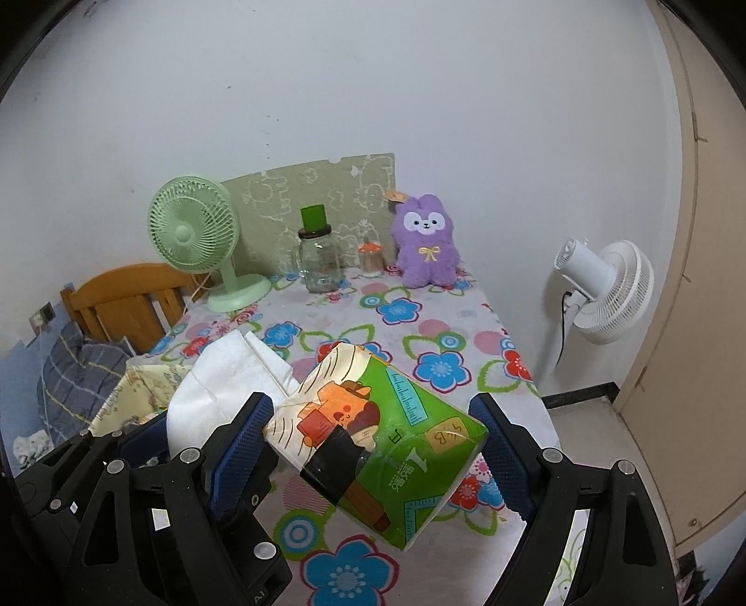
<question>which is smaller irl, the purple plush rabbit or the colourful printed tissue pack</question>
<answer>colourful printed tissue pack</answer>
<question>Horizontally, relative to the white floor fan, is the purple plush rabbit left or right in the picture?</question>
<answer>left</answer>
<question>Hey, can you tell me whether the white floor fan is closer to the camera or farther from it than the colourful printed tissue pack?</question>
<answer>farther</answer>
<question>The colourful printed tissue pack: which way does the white floor fan have to move to get there, right or left?</question>
<answer>left</answer>
<question>When the purple plush rabbit is the comparison point, does the colourful printed tissue pack sit closer to the camera or farther from it?</question>
<answer>closer</answer>
<question>Looking at the picture, is the purple plush rabbit down or up from the colourful printed tissue pack? Just say which.</question>
<answer>up</answer>
<question>In the image, does the white floor fan appear up or down from the colourful printed tissue pack?</question>
<answer>up</answer>
